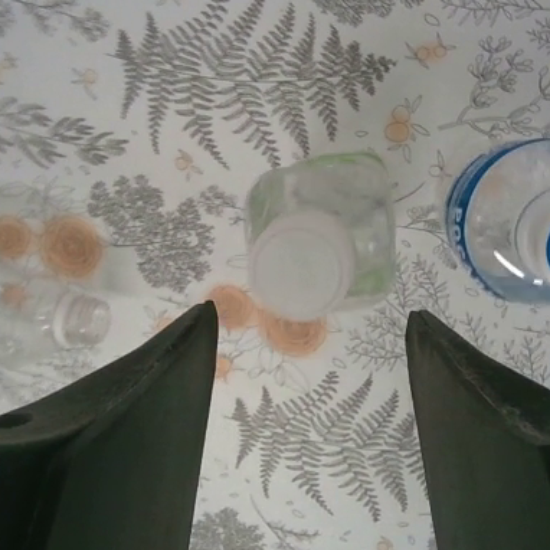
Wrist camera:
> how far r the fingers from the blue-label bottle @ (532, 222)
Approximately 7.5 centimetres.
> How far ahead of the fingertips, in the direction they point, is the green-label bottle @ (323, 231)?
Approximately 3.1 centimetres.
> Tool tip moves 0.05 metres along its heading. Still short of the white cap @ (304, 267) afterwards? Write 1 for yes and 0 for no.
0
